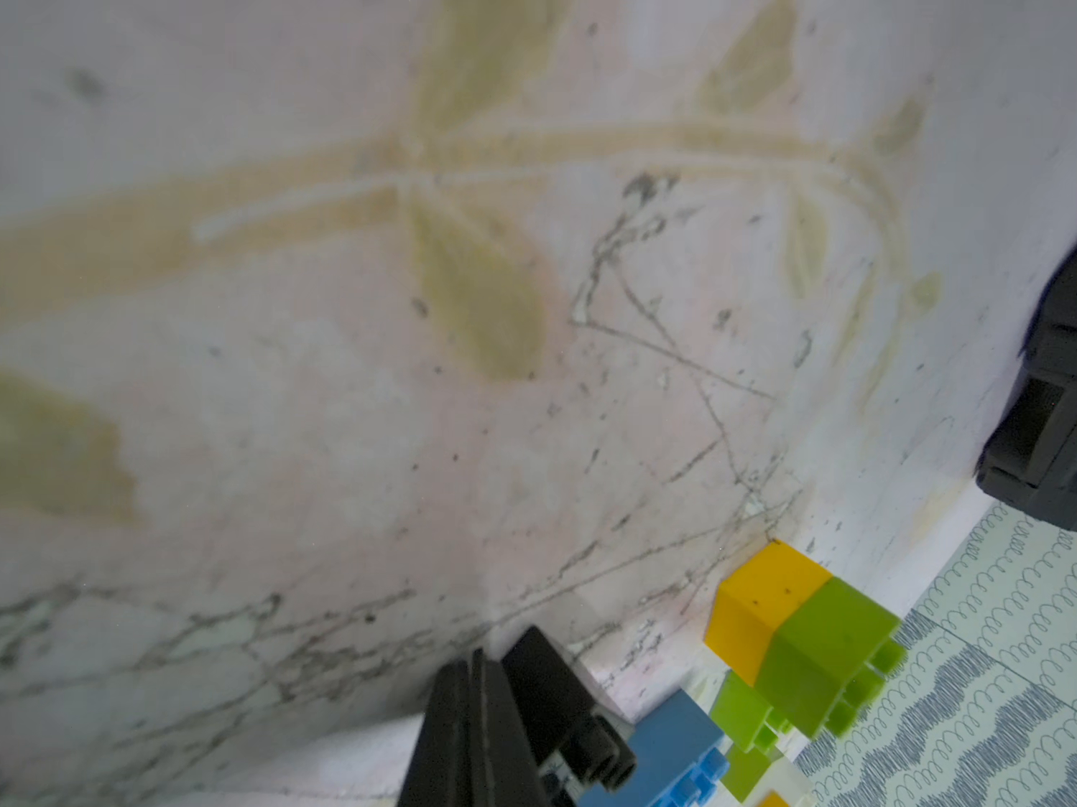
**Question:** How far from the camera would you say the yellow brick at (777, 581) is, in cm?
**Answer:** Around 15.8 cm.

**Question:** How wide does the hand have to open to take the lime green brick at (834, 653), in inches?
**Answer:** Around 1.7 in.

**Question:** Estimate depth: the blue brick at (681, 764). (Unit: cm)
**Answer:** Around 16.5 cm.

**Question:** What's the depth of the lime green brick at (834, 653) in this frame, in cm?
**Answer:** Around 13.8 cm.

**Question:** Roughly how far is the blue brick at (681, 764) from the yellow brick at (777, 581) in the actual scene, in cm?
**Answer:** Around 6.7 cm.

